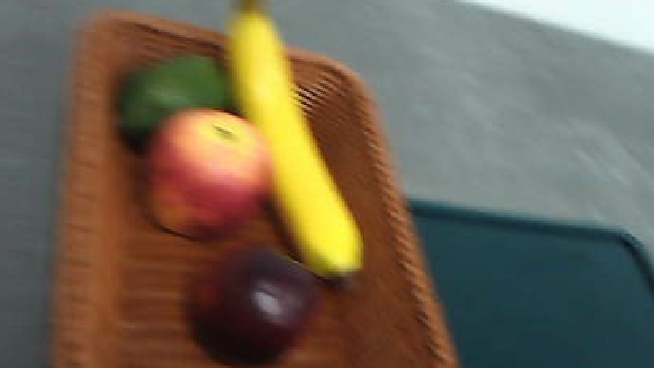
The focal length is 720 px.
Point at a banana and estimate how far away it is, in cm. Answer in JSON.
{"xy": [288, 140], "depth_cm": 45.2}
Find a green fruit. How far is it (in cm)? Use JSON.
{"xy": [171, 90], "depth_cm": 43.1}
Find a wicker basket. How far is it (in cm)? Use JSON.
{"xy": [94, 276], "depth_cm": 33.6}
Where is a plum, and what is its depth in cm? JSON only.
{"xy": [253, 305], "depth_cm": 35.0}
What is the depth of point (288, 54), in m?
0.496
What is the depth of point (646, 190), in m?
0.716
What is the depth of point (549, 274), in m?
0.563
